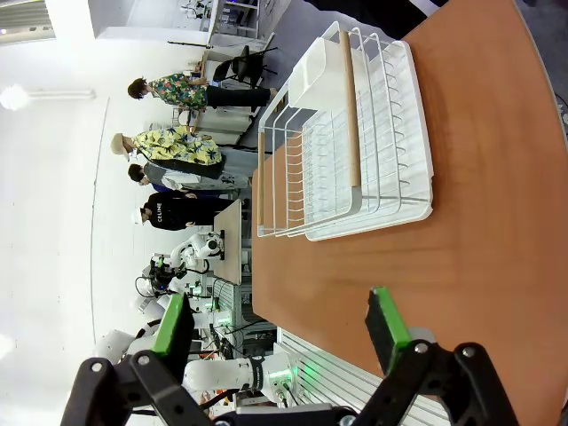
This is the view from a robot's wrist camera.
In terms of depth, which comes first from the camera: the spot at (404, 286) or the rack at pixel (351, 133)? rack at pixel (351, 133)
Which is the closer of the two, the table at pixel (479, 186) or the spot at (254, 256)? table at pixel (479, 186)
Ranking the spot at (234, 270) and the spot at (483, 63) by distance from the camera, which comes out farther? spot at (234, 270)
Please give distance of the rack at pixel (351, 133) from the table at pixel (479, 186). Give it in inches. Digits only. 7.3
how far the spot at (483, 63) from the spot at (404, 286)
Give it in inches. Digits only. 14.3
